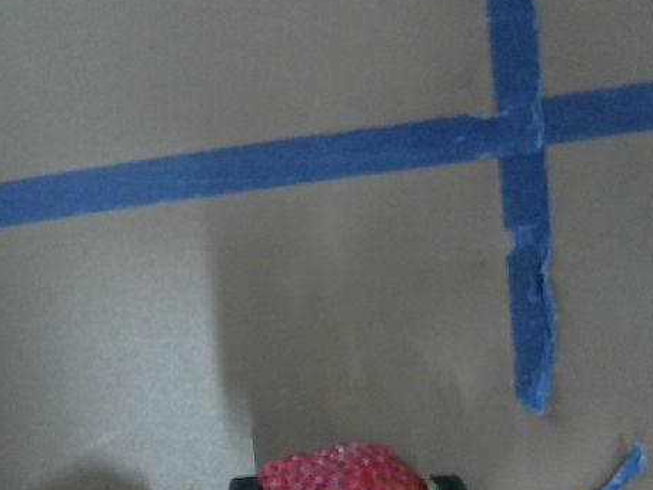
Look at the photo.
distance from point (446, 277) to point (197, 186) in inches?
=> ~2.3 inches.
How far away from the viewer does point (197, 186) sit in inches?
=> ~5.9 inches.
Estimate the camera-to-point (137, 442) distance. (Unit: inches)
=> ~6.2 inches.
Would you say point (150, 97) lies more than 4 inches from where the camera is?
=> Yes.
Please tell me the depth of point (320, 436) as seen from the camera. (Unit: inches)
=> ~6.2 inches.
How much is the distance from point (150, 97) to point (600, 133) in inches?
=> ~3.9 inches.
